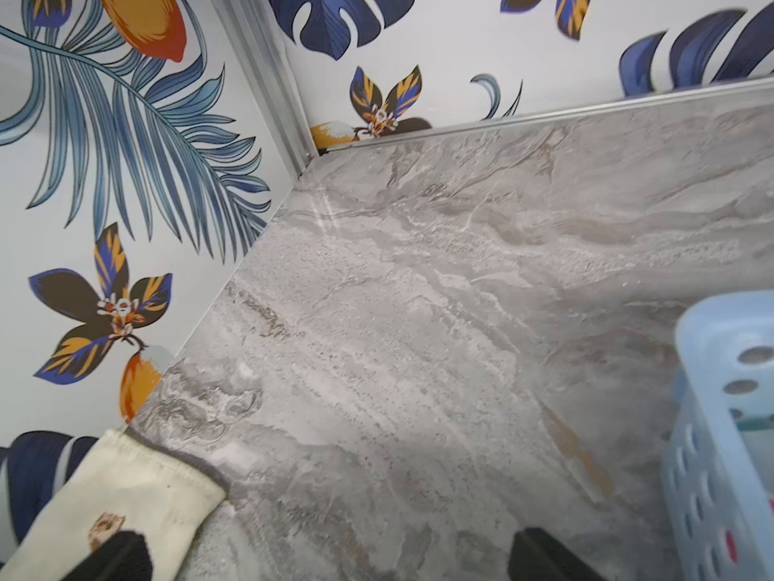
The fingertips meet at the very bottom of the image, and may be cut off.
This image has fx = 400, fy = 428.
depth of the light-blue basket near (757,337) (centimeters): 11.4
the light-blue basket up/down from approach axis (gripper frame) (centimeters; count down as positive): -3.4
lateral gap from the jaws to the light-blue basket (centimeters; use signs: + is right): 12.2
